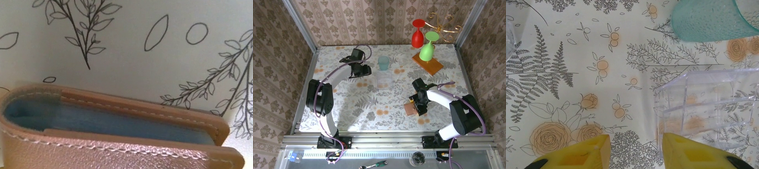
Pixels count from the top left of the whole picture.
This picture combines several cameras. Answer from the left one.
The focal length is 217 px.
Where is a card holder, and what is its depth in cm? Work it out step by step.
Location: (118, 165)
Endpoints: (3, 155), (241, 155)
Span in the image = 241 - 3 = 238 px
True span ≈ 7.1 cm
Depth = focal length · true span / span in the image = 217 · 7.1 / 238 = 6.5 cm
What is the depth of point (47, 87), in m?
0.073
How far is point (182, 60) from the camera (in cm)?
6.5
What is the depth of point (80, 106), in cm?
7.3
